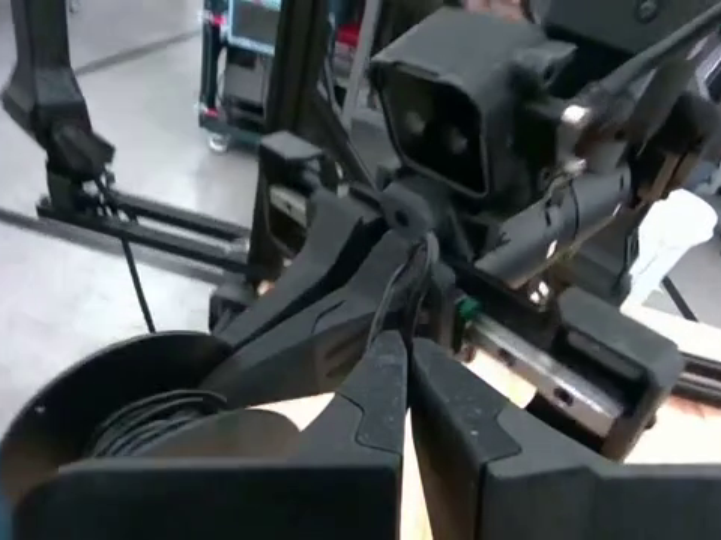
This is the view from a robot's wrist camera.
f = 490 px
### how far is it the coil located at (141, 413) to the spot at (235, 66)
97.0 in

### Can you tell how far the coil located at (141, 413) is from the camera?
5.0 in

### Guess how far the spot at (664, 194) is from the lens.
9.4 in

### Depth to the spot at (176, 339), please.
5.1 in

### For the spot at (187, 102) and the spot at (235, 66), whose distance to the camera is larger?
the spot at (187, 102)

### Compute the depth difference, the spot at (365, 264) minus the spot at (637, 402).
1.3 in

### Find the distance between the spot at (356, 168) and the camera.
19.0 in

